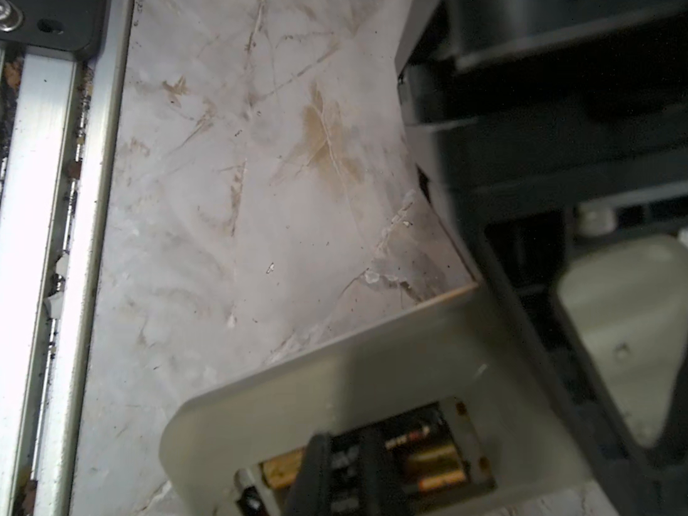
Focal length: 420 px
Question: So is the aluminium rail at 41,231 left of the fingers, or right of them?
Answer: Pretty sure it's left.

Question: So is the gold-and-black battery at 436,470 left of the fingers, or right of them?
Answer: Pretty sure it's right.

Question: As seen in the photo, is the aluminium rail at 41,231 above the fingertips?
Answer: Yes.

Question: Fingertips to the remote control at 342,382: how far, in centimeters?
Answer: It measures 1.5 centimeters.

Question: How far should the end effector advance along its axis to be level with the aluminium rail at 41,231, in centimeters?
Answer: 11.2 centimeters.

